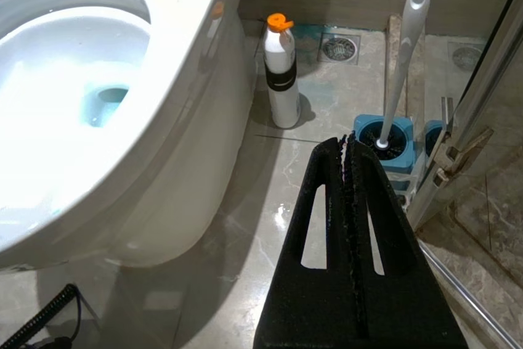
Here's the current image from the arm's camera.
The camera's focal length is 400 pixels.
Let's figure out how wide the white bottle near [279, 42] is. Answer in cm. Round it. Answer in a sentence.
Answer:
The width of the white bottle near [279, 42] is 6 centimeters.
Compare the depth of the brush handle near [416, 3] and the white bottle near [279, 42]; which is closer to the camera? Answer in a sentence.
Answer:
Measured from the camera, the closer of the brush handle near [416, 3] and the white bottle near [279, 42] is the brush handle.
what is distance between the brush handle near [416, 3] and the white bottle near [279, 42]
Answer in cm. Round it. Reply in plain English.
Answer:
Straight-line distance, the brush handle near [416, 3] to the white bottle near [279, 42]: 30 centimeters.
